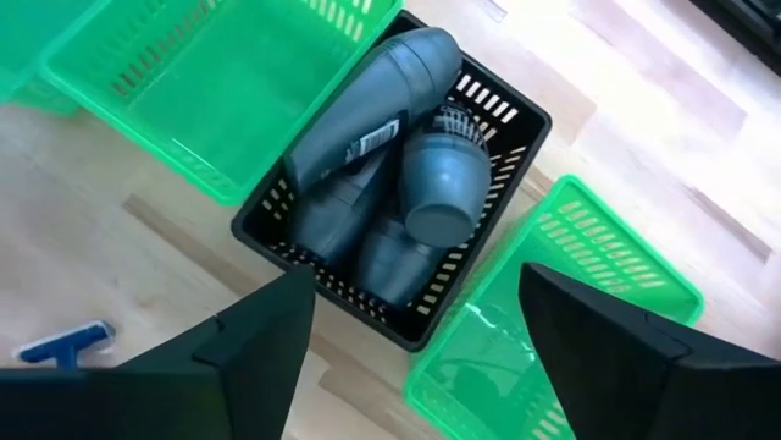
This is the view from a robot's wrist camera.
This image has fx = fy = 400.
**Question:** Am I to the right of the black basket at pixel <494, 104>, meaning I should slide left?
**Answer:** no

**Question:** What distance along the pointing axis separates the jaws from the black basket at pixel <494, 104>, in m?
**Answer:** 0.151 meters along the approach axis.

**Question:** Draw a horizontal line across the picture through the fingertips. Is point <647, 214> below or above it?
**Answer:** In the picture, point <647, 214> is above the fingertips.

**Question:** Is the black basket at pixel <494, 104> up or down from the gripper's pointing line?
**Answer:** It's up in the gripper's frame.

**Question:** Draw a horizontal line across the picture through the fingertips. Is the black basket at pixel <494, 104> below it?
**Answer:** No.

